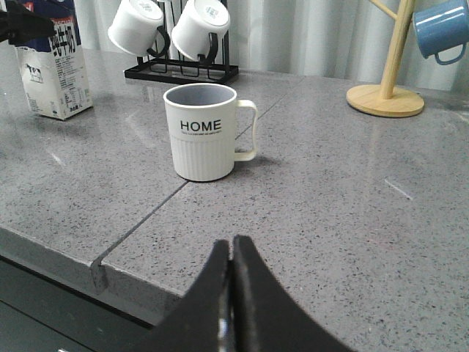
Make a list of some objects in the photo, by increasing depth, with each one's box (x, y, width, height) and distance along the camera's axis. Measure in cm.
1. white mug: [163, 83, 95, 98]; 38.0 cm
2. blue mug: [413, 0, 56, 65]; 51.3 cm
3. wooden mug stand: [347, 0, 77, 117]; 61.2 cm
4. white mug: [171, 0, 59, 64]; 63.3 cm
5. white mug: [108, 0, 61, 56]; 69.2 cm
6. black metal mug rack: [124, 1, 115, 83]; 82.5 cm

